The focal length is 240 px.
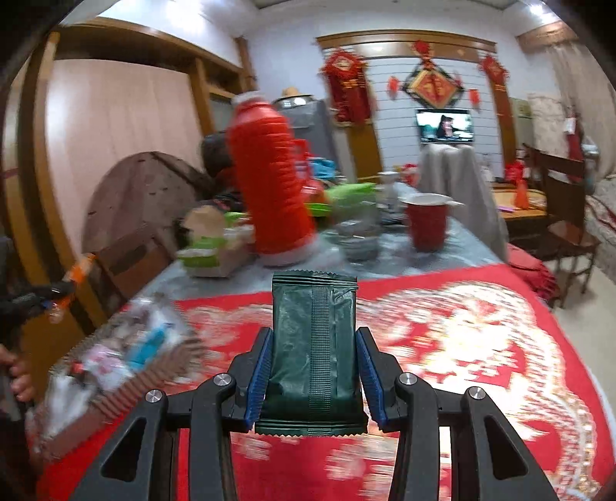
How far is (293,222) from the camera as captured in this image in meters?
0.439

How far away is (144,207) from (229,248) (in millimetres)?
1003

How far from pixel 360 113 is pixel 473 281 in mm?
2737

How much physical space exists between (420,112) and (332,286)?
3090mm

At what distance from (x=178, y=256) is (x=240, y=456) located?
1.612 ft

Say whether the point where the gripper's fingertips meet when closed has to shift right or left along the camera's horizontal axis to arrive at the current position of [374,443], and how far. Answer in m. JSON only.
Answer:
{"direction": "right", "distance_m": 0.047}

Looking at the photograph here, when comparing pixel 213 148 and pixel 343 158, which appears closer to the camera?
pixel 213 148

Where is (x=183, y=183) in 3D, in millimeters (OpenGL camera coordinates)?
(-883, 632, -1402)

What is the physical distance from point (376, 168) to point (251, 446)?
9.733 ft

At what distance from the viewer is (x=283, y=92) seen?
6.111ft

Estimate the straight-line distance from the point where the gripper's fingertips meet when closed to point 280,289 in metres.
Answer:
0.033

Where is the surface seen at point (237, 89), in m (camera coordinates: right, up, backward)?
(-0.862, 2.191, -2.089)

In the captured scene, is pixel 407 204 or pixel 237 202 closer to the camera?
pixel 407 204

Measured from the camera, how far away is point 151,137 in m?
1.111

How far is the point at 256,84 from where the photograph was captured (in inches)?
88.38

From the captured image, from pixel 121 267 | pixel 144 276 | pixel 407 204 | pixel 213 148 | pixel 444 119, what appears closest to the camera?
pixel 407 204

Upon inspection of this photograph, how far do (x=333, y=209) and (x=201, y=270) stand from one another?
1.060 feet

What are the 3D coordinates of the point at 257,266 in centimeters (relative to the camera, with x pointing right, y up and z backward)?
(-11.2, 1.5, -50.2)

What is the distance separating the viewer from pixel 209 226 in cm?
49.2

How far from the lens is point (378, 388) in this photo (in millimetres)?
75

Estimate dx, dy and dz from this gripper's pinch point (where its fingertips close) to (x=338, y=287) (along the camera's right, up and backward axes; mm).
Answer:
(15, 29, -4)

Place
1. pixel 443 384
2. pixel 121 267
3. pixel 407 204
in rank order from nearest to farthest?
pixel 443 384
pixel 407 204
pixel 121 267

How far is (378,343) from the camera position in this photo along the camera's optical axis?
0.760ft

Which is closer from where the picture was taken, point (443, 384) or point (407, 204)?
point (443, 384)

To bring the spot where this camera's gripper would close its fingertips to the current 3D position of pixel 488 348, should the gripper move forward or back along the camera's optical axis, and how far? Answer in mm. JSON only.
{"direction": "forward", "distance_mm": 47}

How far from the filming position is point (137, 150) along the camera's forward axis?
1014 mm

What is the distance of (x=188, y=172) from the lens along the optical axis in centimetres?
144.7
